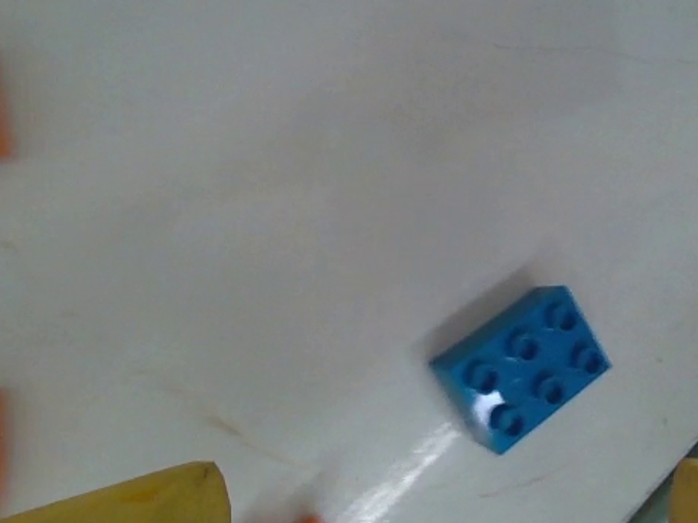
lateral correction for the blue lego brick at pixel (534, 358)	right
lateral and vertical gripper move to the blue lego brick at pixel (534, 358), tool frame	right by 2.6 cm and down by 2.9 cm
